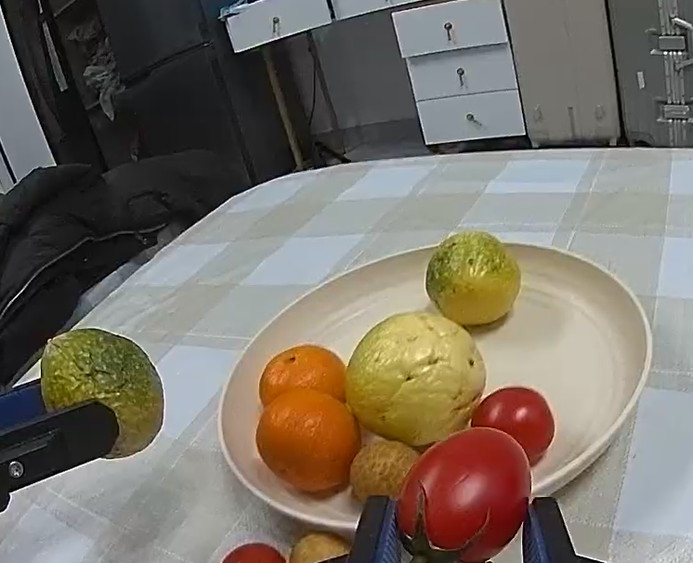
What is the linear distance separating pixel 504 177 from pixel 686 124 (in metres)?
1.495

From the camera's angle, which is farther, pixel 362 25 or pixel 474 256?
pixel 362 25

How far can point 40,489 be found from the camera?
299 mm

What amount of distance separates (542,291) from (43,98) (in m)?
3.132

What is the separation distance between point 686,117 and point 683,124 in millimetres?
28

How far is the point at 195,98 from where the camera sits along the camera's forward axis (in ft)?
7.318

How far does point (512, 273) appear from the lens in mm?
275

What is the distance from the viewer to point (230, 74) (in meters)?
2.157

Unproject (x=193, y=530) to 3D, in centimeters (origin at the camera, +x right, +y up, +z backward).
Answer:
(-7.3, -10.8, -23.4)

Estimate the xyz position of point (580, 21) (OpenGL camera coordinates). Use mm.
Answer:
(684, 854, -1568)

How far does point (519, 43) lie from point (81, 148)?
7.228 ft

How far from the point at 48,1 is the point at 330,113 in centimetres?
168.1

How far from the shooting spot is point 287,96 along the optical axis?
2.392m

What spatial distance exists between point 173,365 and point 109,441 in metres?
0.193

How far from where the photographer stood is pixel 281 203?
600 millimetres

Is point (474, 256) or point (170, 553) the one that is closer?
point (170, 553)

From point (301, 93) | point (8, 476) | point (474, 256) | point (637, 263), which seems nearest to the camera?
point (8, 476)

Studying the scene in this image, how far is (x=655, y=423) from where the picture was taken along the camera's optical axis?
20.2 cm

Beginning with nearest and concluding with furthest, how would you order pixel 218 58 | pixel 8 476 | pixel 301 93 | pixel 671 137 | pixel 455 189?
pixel 8 476, pixel 455 189, pixel 671 137, pixel 218 58, pixel 301 93

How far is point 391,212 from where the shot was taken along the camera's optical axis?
19.12 inches

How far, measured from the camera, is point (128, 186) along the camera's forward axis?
0.950 metres

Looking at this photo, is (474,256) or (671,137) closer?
(474,256)

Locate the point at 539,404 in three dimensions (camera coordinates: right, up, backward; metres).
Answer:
(0.070, -0.044, -0.196)
